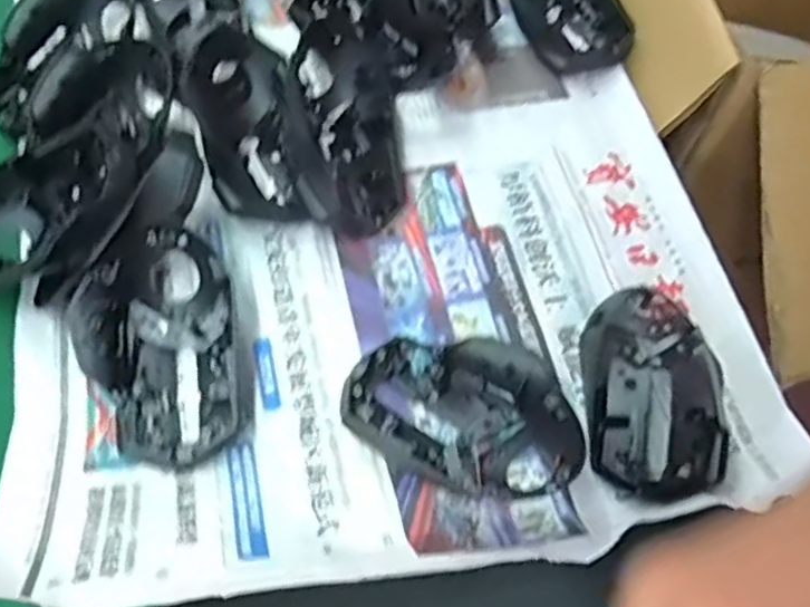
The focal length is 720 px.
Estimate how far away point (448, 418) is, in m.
0.330
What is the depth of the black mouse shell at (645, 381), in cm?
36.6
